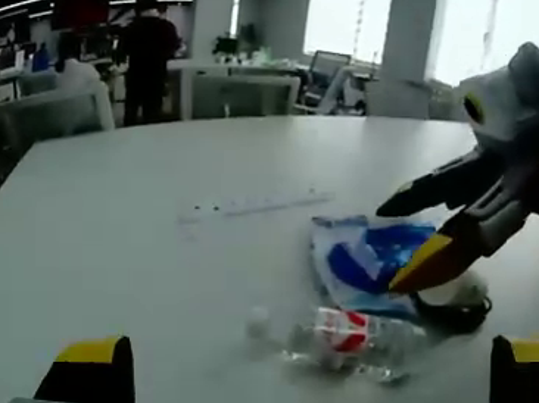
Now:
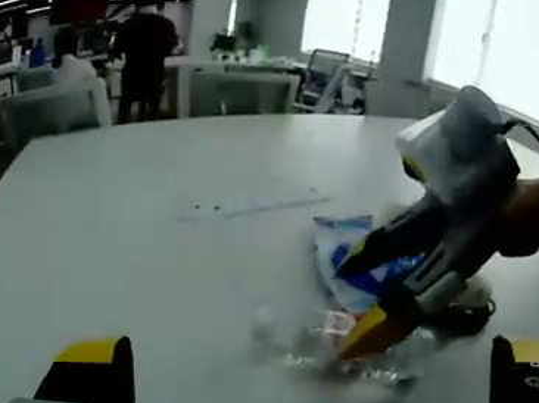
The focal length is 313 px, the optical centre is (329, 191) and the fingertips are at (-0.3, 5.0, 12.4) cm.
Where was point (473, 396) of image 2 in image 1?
[472, 395]
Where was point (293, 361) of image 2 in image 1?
[288, 357]
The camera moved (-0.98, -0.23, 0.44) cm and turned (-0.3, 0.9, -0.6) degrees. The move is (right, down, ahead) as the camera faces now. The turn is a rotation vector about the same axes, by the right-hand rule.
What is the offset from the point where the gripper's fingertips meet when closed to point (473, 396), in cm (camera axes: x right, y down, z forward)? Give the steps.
Match in image 1: (472, 395)
Lens distortion: too large to triangulate
Depth by eye ≈ 24.1 cm
Right of the camera ≈ 14.6 cm
Down from the camera ≈ 20.6 cm
From the fingertips = (right, down, depth) − fingertips = (14.6, 20.6, 24.1) − (-0.3, 5.0, 12.4) = (14.9, 15.6, 11.7) cm
Between the fingers? no
